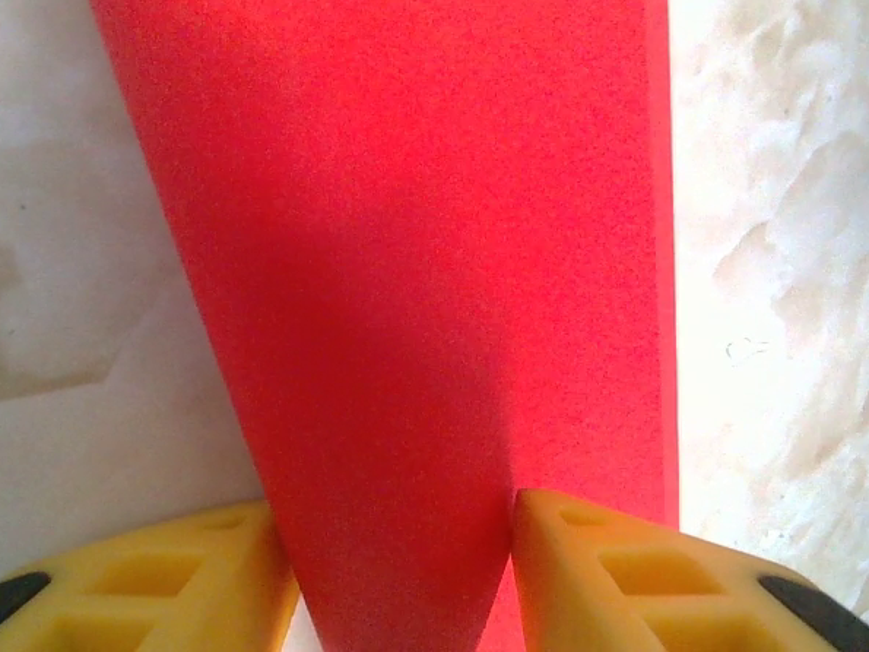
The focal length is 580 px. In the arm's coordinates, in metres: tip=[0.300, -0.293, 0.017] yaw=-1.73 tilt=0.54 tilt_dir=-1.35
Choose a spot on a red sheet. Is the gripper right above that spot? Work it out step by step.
Red sheet: at (406, 148)
Going straight down, the gripper lands at: (399, 516)
Error right in the image ≈ 0.001 m
Error up in the image ≈ 0.058 m
Image right, in the arm's axes = (cos(yaw), sin(yaw)) = (cos(-1.73), sin(-1.73)) = (-0.159, -0.987)
Image up, in the arm's axes = (-sin(yaw), cos(yaw)) = (0.987, -0.159)
Move = error right * image right + error up * image up = 0.001 * (-0.159, -0.987) + 0.058 * (0.987, -0.159) = (0.057, -0.010) m
Target = tip + move = (0.300, -0.293) + (0.057, -0.010) = (0.357, -0.303) m
Distance to move = sqrt(0.057^2 + (-0.010)^2) = 0.058 m
Lined up (within 0.02 m)? 0.058 >= 0.02, so no
